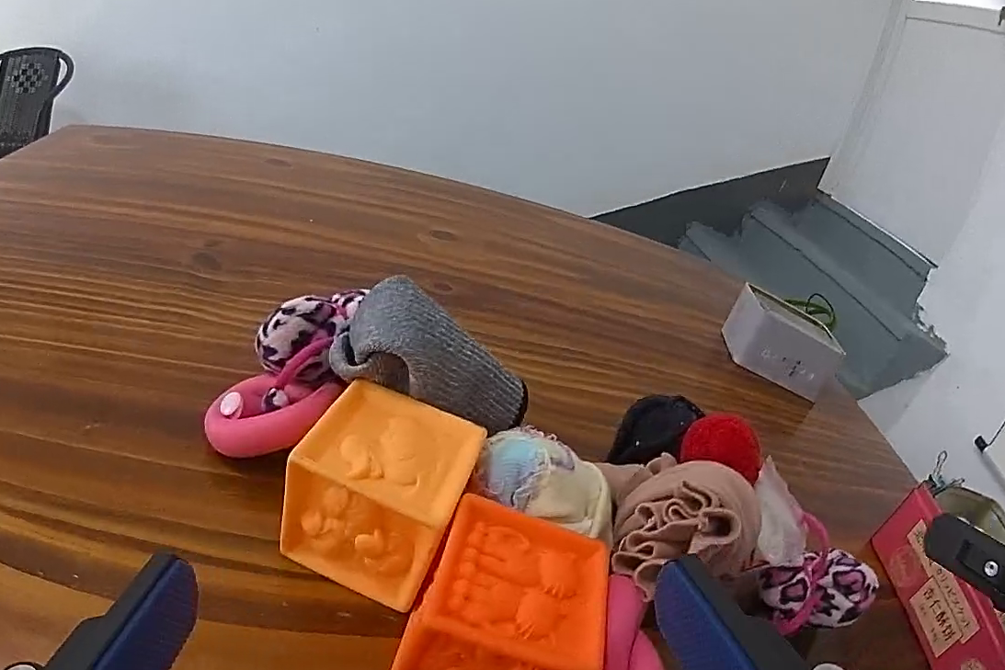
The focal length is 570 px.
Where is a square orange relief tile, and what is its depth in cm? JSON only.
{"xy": [378, 477], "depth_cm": 17.8}
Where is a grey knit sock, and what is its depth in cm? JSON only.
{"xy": [404, 344], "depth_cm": 19.9}
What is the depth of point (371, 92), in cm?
162.0
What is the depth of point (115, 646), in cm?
7.6
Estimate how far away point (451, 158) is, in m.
1.745
